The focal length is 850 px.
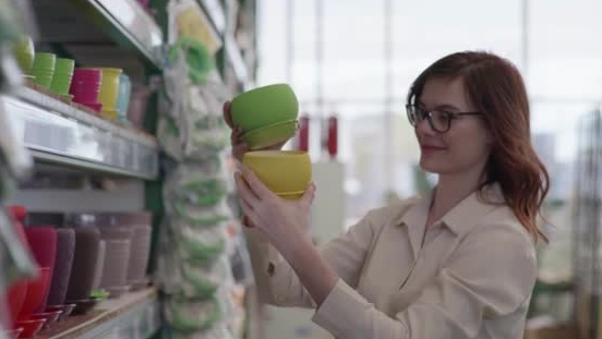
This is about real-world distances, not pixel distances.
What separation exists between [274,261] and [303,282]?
0.27 meters

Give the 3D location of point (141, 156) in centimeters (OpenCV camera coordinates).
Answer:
(-41, -3, 219)

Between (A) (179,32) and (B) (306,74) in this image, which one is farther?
(B) (306,74)

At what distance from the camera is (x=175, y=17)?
2.60 meters

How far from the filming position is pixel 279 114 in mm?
1540

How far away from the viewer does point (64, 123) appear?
1404mm

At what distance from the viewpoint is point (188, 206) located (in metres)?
2.49

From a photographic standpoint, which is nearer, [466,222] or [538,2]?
[466,222]

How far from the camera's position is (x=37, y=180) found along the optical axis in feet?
7.62

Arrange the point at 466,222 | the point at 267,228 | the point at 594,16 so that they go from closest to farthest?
the point at 267,228
the point at 466,222
the point at 594,16

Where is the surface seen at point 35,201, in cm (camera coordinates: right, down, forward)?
(-72, 9, 232)

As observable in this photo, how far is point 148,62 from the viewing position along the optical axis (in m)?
2.38

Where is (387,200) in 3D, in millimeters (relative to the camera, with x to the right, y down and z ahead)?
(842, 297, 8262)

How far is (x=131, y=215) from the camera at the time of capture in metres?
2.14

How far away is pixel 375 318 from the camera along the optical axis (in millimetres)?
1431

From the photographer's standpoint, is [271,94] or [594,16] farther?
[594,16]

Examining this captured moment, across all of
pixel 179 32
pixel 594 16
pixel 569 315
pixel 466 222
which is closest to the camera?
pixel 466 222

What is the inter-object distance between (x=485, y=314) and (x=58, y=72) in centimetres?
89

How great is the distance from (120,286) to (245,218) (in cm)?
47

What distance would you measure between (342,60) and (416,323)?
332 inches

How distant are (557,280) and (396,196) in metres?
1.54

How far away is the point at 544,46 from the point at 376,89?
192 centimetres

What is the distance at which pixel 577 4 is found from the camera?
931cm
